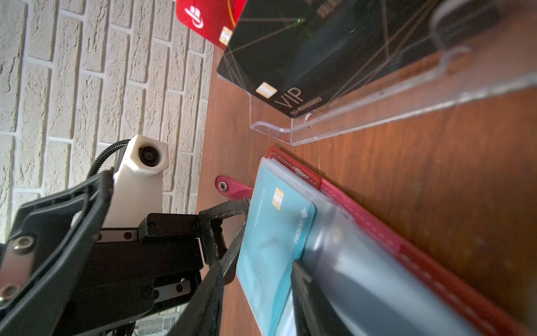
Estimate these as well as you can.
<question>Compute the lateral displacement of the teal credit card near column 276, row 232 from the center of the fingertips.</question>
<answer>11 mm right</answer>
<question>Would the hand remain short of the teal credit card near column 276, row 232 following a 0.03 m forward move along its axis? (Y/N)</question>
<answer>N</answer>
